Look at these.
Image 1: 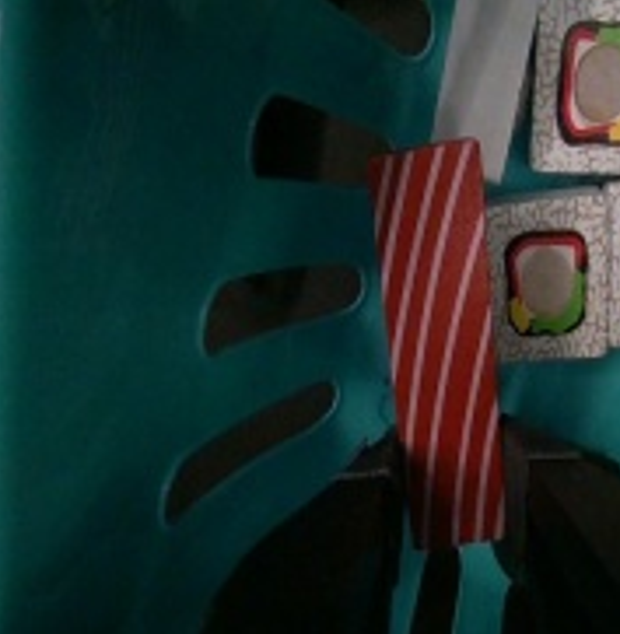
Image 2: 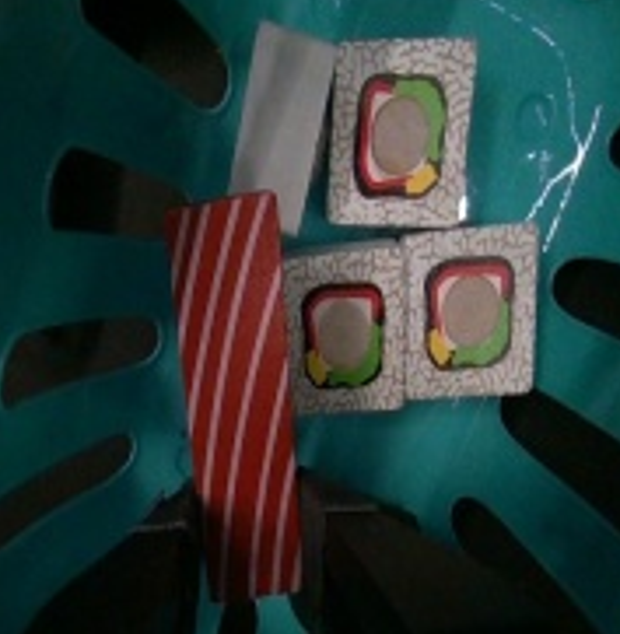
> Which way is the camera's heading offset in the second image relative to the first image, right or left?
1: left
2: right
2: right
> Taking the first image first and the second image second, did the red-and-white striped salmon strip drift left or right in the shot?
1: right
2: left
2: left
